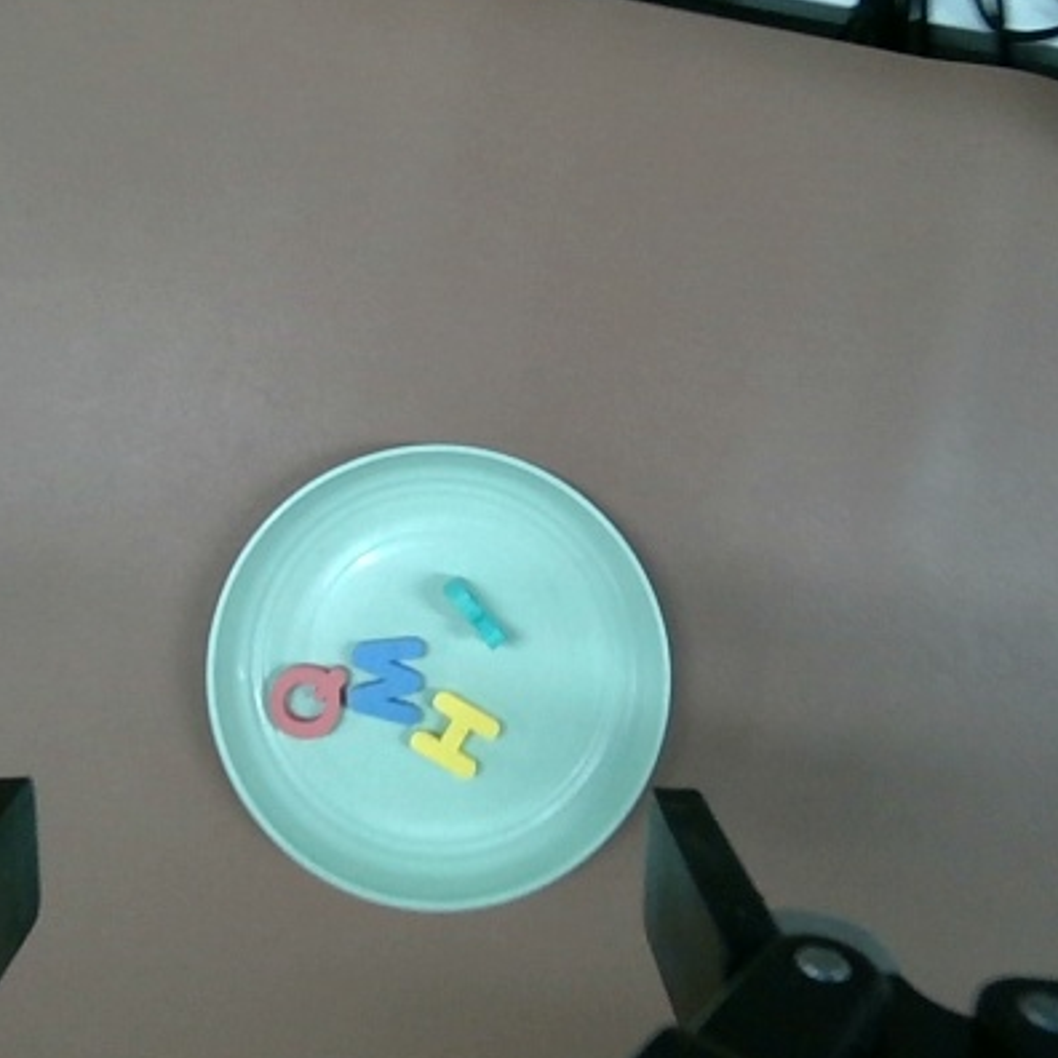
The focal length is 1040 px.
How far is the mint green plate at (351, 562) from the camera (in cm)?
44.8
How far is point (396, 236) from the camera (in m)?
0.484
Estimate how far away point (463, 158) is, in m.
0.485
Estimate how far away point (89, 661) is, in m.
0.477
